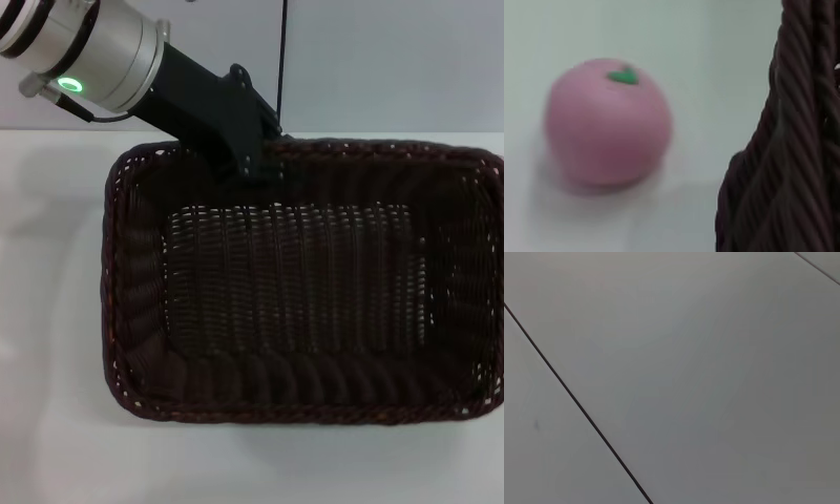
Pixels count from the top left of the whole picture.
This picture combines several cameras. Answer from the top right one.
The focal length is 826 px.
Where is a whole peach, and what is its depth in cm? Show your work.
Location: (609, 123)
Endpoints: (595, 60), (620, 189)
Size in the image = sqrt((620 - 595)^2 + (189 - 60)^2) = 131 px
True size ≈ 6.8 cm
Distance from the camera = focal length * true size / size in the image = 826 * 6.8 / 131 = 42.9 cm
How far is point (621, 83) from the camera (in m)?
0.398
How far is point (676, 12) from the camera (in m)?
0.506
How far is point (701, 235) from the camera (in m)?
0.397
